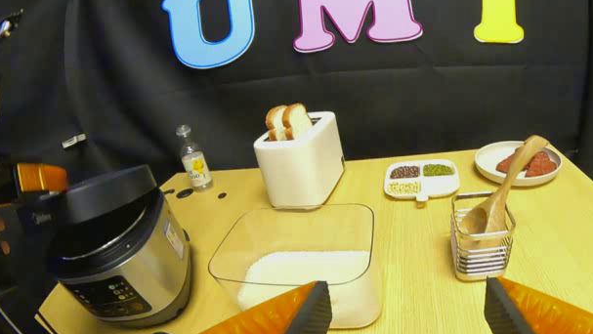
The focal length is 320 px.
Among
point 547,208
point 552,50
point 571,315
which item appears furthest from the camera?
point 552,50

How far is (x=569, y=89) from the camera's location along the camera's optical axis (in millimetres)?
701

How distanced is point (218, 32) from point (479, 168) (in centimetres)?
81.7

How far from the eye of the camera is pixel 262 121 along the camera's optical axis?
926 mm

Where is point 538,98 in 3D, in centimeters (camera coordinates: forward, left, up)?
(73.9, -74.1, 24.6)

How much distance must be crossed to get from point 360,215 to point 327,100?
526 mm

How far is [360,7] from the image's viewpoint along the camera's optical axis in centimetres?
73.7

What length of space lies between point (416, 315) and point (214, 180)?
2.297 feet

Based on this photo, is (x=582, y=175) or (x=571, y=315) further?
(x=582, y=175)

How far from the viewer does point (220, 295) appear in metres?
0.450

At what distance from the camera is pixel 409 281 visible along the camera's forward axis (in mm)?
389

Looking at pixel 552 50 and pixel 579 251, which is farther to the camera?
pixel 552 50

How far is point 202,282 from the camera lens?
1.594ft

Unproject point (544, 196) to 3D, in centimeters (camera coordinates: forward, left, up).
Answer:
(45.5, -46.1, -7.6)

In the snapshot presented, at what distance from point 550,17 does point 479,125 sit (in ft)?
1.605

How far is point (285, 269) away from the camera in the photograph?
0.465 metres

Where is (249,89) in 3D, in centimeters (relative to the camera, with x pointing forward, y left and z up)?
(89.1, 14.8, 24.9)

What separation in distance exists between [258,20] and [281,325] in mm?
876

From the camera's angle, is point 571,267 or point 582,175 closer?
point 571,267

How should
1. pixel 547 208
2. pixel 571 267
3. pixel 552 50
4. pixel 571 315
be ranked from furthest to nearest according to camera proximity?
pixel 552 50, pixel 547 208, pixel 571 267, pixel 571 315

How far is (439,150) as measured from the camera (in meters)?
0.871

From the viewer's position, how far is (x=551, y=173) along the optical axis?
1.538ft

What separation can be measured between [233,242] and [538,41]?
100.9 cm
